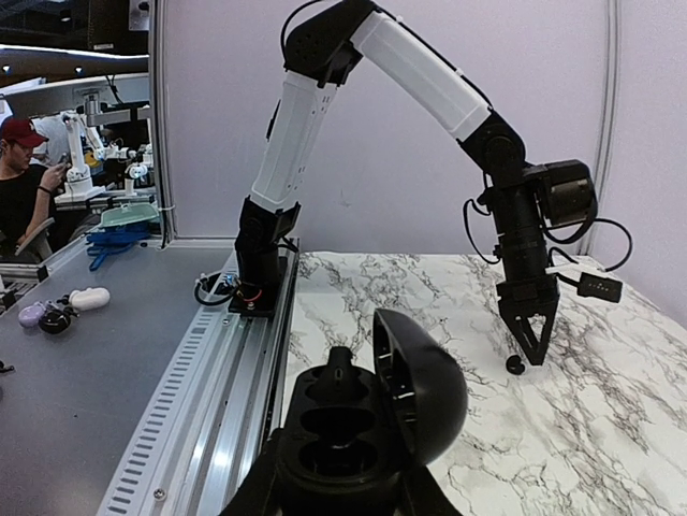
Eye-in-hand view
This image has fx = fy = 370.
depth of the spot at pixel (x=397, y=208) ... 777mm
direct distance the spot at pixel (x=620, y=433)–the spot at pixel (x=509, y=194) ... 303mm
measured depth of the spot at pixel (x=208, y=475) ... 271mm
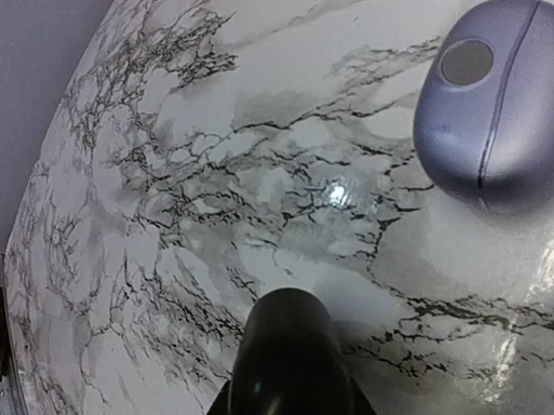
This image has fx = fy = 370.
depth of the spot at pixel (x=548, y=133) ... 66mm
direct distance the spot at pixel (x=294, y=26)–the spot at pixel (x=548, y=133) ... 147mm
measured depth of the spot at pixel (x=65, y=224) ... 331mm
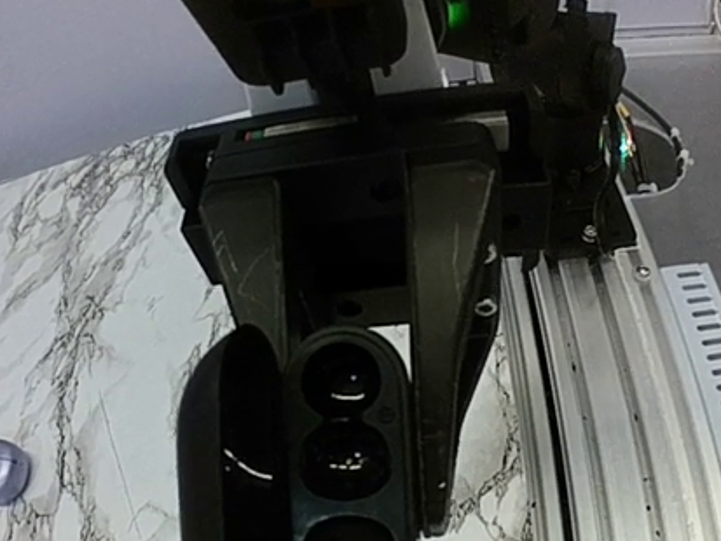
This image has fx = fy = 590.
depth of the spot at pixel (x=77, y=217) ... 560mm
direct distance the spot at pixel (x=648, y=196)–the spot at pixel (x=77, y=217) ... 532mm
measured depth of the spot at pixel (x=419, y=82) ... 147mm
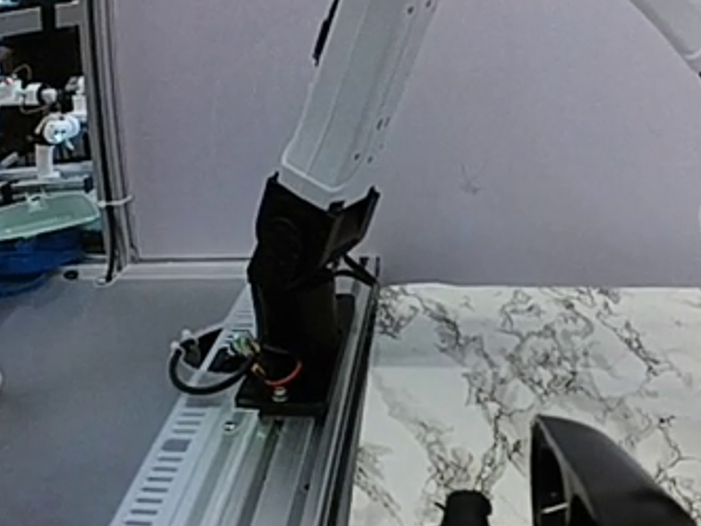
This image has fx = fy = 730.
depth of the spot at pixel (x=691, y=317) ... 635mm
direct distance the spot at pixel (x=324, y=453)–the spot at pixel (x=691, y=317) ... 386mm
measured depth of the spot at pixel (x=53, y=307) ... 719mm
